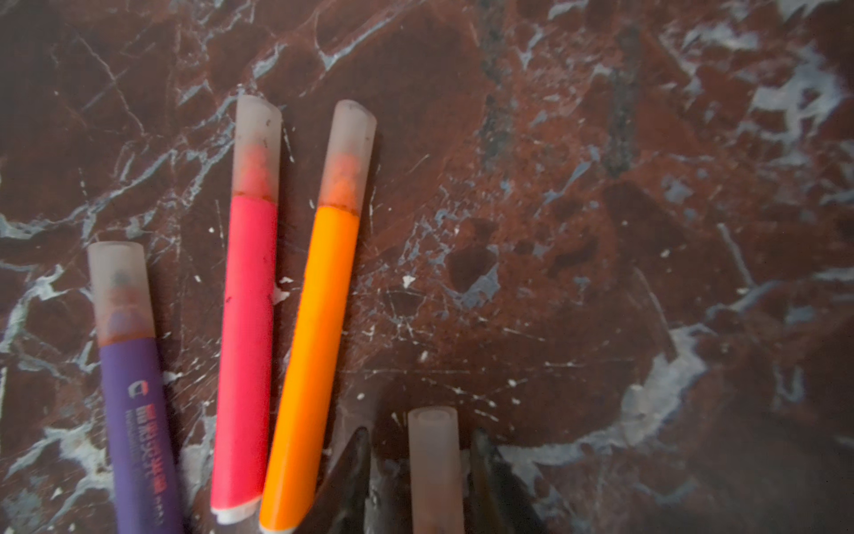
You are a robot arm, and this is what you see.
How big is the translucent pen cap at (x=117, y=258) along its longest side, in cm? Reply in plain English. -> Estimated 3.5 centimeters.
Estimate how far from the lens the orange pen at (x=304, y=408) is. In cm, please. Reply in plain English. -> I'd say 9.4 centimeters.
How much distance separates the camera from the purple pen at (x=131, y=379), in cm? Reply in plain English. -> The depth is 10.4 centimeters.
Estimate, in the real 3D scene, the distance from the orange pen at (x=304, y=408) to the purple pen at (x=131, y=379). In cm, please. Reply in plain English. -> 6.5 centimeters or so.
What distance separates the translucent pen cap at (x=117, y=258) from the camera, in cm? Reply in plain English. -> About 11.2 centimeters.
